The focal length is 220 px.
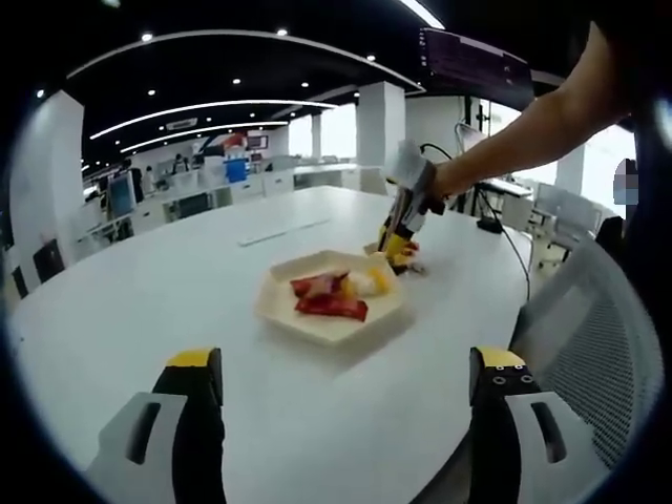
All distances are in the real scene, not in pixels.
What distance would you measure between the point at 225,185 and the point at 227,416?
2508 mm

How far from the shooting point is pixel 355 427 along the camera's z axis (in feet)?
0.503

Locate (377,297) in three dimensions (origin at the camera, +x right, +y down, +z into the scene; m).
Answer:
(0.050, 0.063, 0.324)

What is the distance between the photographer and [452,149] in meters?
3.923

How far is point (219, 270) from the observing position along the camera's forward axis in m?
0.417

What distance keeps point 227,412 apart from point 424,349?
0.753ft

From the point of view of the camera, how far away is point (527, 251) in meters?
0.471

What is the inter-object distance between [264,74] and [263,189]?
2795 millimetres

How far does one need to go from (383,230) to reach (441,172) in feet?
0.510

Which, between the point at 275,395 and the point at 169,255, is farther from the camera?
the point at 169,255

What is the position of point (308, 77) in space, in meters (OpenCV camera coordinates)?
(-0.741, -3.678, 3.454)

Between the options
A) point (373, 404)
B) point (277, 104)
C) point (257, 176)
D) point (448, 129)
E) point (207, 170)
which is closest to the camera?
point (373, 404)

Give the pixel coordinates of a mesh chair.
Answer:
[599, 336]

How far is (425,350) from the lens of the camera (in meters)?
0.234

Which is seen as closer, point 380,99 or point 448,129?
point 380,99

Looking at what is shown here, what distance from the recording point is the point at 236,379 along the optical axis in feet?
0.639

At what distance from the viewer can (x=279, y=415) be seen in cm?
16.3

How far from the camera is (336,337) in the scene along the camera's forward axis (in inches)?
9.21
